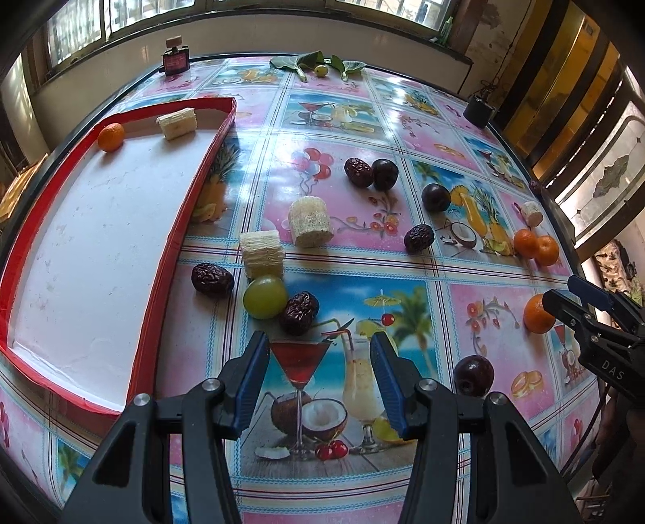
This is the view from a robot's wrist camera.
1. closer to camera: the spot at pixel (335, 242) or the spot at pixel (440, 140)? Answer in a sentence.
Of the spot at pixel (335, 242) and the spot at pixel (440, 140), the shallower in depth is the spot at pixel (335, 242).
2. Is the spot at pixel (179, 130) further back in the scene than the spot at pixel (145, 258)?
Yep.
3. Camera-wise, the spot at pixel (358, 233) or the spot at pixel (484, 386), which is closer? Answer in a sentence.
Measured from the camera, the closer of the spot at pixel (358, 233) and the spot at pixel (484, 386) is the spot at pixel (484, 386).
